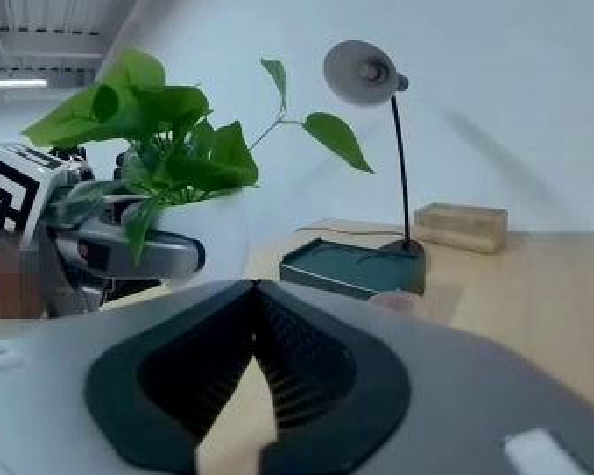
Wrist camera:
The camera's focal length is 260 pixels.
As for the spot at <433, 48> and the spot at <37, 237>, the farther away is the spot at <433, 48>.
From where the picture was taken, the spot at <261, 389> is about 34 cm away.
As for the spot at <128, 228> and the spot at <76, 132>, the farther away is the spot at <128, 228>.
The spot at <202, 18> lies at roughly 117 cm from the camera.
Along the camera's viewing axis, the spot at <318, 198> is 108 cm out.
